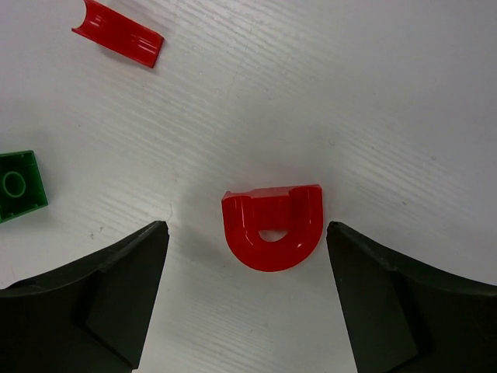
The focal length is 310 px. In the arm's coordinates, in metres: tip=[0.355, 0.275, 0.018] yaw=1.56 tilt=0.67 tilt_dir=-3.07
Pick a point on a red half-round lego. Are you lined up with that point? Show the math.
Red half-round lego: at (292, 209)
Going straight down, the gripper lands at: (245, 228)
Offset right in the image: about 0.022 m
Offset up in the image: about 0.010 m
Image right, in the arm's axes = (cos(yaw), sin(yaw)) = (cos(1.56), sin(1.56)) = (0.011, 1.000)
Image up, in the arm's axes = (-sin(yaw), cos(yaw)) = (-1.000, 0.011)
Move = offset right * image right + offset up * image up = 0.022 * (0.011, 1.000) + 0.010 * (-1.000, 0.011) = (-0.010, 0.022) m
Goal = tip + move = (0.355, 0.275) + (-0.010, 0.022) = (0.345, 0.297) m
Distance to move = sqrt((-0.010)^2 + 0.022^2) = 0.024 m
Lined up (within 0.02 m)? 0.024 >= 0.02, so no
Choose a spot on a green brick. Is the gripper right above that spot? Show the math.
Green brick: at (23, 196)
Going straight down, the gripper lands at: (245, 228)
Offset right in the image: about -0.116 m
Offset up in the image: about 0.015 m
Image right, in the arm's axes = (cos(yaw), sin(yaw)) = (cos(1.56), sin(1.56)) = (0.011, 1.000)
Image up, in the arm's axes = (-sin(yaw), cos(yaw)) = (-1.000, 0.011)
Move = offset right * image right + offset up * image up = -0.116 * (0.011, 1.000) + 0.015 * (-1.000, 0.011) = (-0.016, -0.116) m
Goal = tip + move = (0.355, 0.275) + (-0.016, -0.116) = (0.339, 0.159) m
Distance to move = sqrt((-0.016)^2 + (-0.116)^2) = 0.117 m
Lined up (within 0.02 m)? 0.117 >= 0.02, so no
